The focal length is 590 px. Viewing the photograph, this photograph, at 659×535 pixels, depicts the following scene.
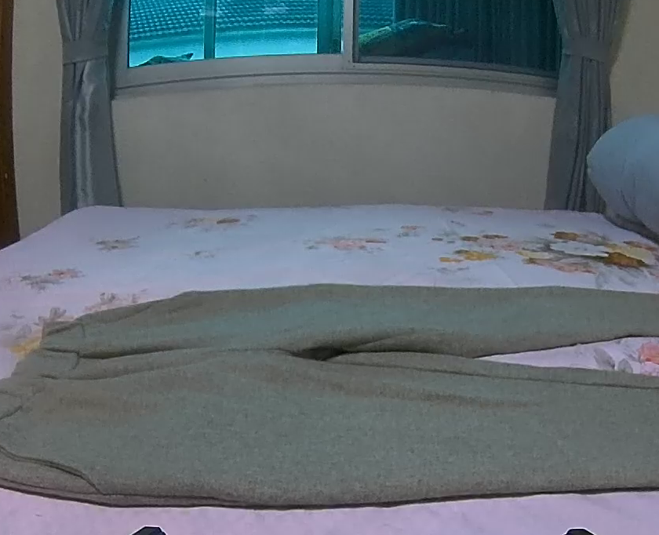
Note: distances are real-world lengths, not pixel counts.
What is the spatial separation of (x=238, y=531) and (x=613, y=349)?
0.43 meters

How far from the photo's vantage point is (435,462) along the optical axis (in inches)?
13.55

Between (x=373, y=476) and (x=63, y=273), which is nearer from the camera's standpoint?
(x=373, y=476)

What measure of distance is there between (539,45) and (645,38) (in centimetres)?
43.4

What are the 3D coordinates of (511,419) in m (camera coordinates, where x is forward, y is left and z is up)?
(0.411, -0.135, -0.109)

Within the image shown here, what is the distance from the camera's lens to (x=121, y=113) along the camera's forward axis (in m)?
1.98

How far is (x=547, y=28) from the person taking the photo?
202.2cm

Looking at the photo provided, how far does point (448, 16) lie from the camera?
203.0 centimetres

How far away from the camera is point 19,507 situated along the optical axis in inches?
11.74

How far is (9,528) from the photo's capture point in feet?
0.92

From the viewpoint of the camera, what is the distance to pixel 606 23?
72.71 inches

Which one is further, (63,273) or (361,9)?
(361,9)

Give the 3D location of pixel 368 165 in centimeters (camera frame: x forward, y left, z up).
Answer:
(202.4, -13.0, 35.8)

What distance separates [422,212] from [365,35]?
0.96m

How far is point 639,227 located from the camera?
133.5cm

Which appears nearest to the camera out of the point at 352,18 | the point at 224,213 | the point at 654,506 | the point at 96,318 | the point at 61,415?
the point at 654,506

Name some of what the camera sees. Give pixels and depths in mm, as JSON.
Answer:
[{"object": "pants", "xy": [336, 414], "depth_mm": 411}]

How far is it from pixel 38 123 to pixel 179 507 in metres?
2.03
